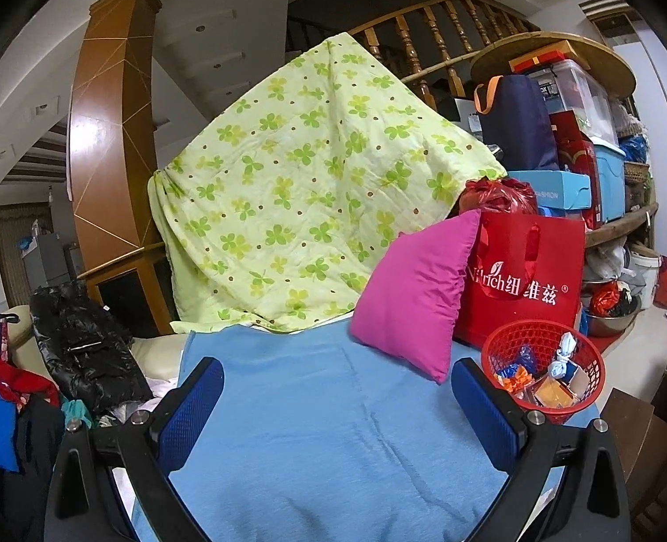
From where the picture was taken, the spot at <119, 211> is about 860 mm away.
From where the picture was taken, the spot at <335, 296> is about 1098 mm away.
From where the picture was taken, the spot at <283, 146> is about 1131 mm away.
